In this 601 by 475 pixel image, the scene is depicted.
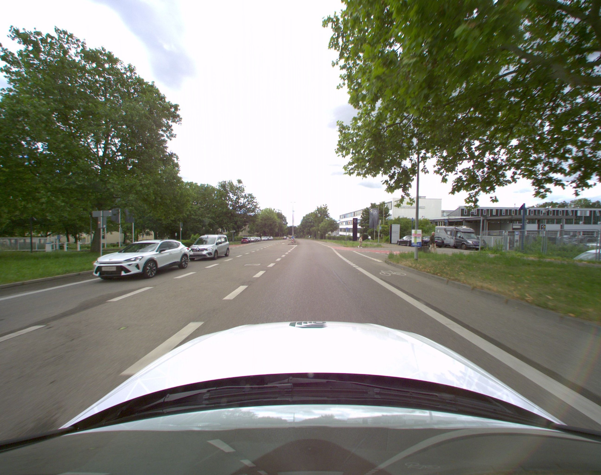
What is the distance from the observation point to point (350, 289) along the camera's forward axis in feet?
21.1

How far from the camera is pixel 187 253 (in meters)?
11.9

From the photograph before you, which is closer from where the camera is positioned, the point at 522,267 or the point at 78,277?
the point at 522,267

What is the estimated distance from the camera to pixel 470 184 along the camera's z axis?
33.1 feet

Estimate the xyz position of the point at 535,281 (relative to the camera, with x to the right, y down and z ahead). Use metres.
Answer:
(5.90, 1.14, 5.77)

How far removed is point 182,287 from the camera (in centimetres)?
690

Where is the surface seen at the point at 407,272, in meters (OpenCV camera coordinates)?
(4.09, 1.45, 8.98)

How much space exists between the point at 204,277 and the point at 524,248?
2328 centimetres

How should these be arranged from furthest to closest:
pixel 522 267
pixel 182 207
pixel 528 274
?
pixel 182 207 > pixel 522 267 > pixel 528 274

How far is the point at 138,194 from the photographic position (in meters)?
16.0

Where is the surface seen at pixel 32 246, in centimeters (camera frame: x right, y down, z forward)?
(-3726, 140, 3081)

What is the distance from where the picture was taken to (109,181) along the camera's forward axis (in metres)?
14.6

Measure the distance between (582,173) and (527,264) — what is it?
384 cm

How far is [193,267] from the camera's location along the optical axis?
11458mm

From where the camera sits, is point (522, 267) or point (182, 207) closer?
point (522, 267)

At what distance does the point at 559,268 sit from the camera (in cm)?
760

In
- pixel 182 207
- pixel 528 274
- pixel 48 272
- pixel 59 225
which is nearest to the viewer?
pixel 528 274

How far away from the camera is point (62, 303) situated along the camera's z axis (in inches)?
216

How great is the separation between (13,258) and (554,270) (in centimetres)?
2320

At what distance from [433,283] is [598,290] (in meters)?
3.14

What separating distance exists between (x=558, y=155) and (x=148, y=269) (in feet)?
50.5

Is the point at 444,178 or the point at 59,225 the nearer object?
the point at 444,178

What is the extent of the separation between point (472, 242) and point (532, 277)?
79.9ft
